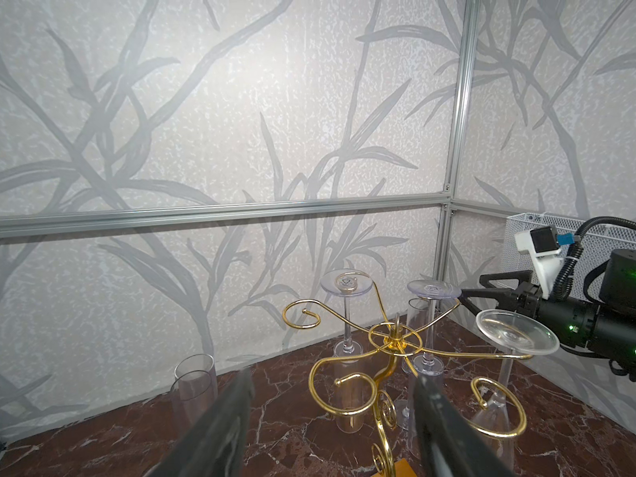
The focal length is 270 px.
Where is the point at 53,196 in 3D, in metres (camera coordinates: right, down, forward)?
(-0.482, -0.072, 0.515)

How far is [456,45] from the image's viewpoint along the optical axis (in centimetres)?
80.9

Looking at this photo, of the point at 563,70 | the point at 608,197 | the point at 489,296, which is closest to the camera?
the point at 489,296

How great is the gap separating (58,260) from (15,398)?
0.28 meters

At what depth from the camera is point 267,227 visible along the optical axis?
27.53 inches

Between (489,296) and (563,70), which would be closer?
(489,296)

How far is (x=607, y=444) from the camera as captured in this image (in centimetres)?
49.3

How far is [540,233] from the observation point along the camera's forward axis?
35.0 cm

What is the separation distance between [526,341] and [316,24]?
711mm

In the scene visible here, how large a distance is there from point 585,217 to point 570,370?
37.4 centimetres

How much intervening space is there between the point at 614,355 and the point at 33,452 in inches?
36.66

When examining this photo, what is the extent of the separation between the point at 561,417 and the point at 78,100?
1120 mm

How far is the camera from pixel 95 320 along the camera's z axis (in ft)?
1.93

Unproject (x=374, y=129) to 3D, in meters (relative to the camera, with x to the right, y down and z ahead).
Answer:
(0.164, -0.293, 0.763)

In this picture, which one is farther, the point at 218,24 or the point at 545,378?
the point at 545,378

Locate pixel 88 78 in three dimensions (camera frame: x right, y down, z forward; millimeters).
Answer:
(-406, -267, 496)

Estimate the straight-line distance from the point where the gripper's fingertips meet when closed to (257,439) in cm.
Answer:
55.1

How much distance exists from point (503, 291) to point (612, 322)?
11.3 cm

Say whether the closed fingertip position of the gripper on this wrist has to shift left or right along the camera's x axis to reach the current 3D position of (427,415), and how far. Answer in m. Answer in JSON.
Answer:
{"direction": "right", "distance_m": 0.028}

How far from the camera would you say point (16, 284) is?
521mm

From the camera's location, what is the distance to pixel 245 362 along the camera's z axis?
2.405 feet

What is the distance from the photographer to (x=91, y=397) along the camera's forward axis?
2.024 ft

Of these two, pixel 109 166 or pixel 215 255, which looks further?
pixel 215 255

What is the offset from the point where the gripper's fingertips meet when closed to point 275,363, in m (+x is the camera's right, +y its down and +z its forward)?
(-0.116, 0.260, 0.625)

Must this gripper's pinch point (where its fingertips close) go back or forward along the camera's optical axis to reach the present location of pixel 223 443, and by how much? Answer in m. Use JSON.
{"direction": "back", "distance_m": 0.019}

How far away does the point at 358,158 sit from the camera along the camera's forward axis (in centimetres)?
76.3

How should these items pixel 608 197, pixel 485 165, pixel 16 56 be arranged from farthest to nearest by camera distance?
1. pixel 485 165
2. pixel 608 197
3. pixel 16 56
